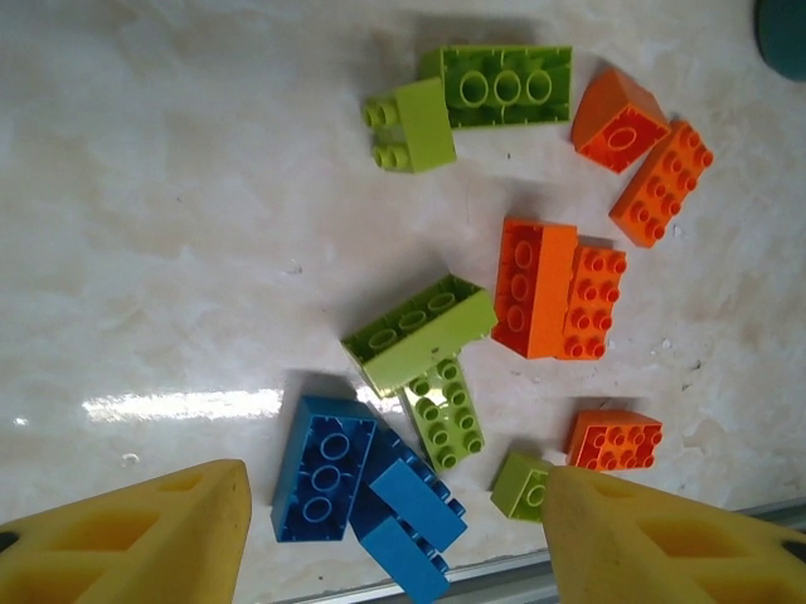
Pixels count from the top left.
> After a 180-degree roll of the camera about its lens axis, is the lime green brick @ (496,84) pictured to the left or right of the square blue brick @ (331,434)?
left
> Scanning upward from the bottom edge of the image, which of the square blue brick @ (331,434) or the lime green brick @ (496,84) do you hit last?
the lime green brick
